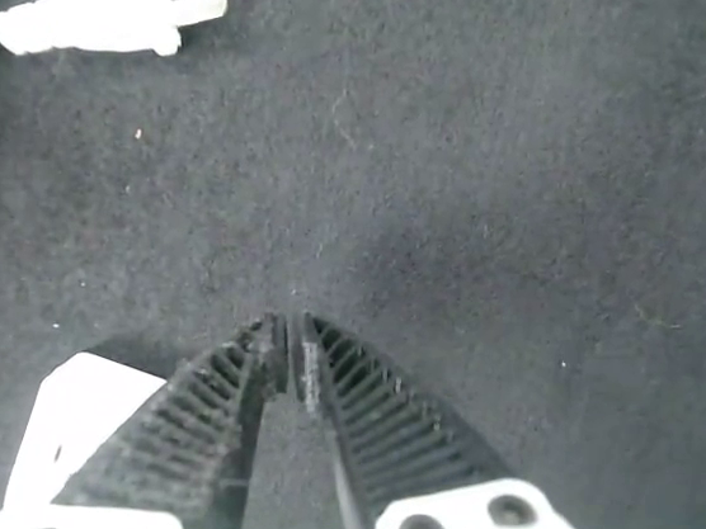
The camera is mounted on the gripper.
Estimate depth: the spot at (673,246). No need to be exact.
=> About 6 in from the camera.
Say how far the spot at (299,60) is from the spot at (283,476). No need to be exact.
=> That's roughly 4 in.
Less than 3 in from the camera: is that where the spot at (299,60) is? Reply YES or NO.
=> NO
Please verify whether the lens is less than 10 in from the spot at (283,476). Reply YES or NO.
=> YES
